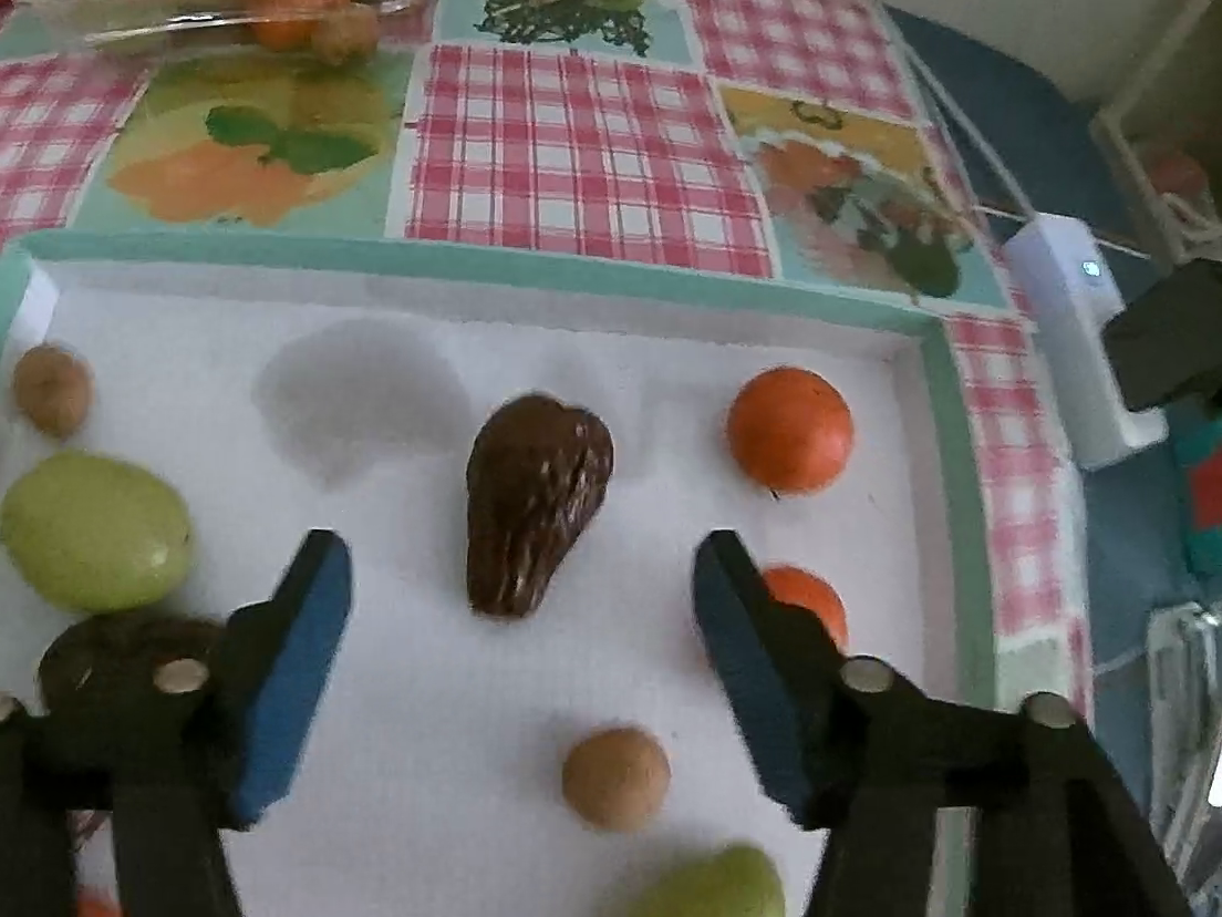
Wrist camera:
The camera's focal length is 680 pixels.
[request] Tell me how far it is between the dark wrinkled avocado near (541, 455) and the tray near (424, 889).
[reply] approximately 11.4 cm
[request] How long is the dark wrinkled avocado in reality?
[reply] approximately 5.2 cm
[request] how wide the dark wrinkled avocado is?
[reply] approximately 2.8 cm
[request] what depth is the tray near (424, 889) at
[reply] approximately 12.9 cm
[request] What's the camera depth reading for the dark wrinkled avocado?
[reply] approximately 15.2 cm
